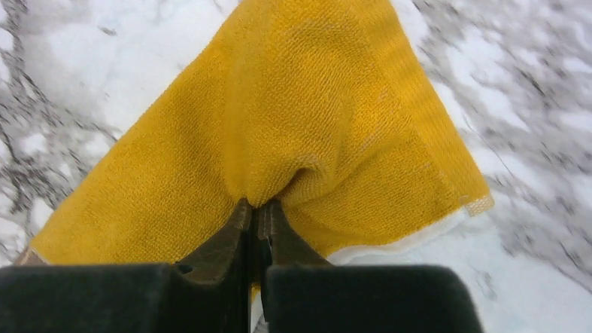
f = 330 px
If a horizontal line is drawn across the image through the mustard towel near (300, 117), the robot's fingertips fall below it.
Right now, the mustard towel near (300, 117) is 4.6 cm from the gripper tips.
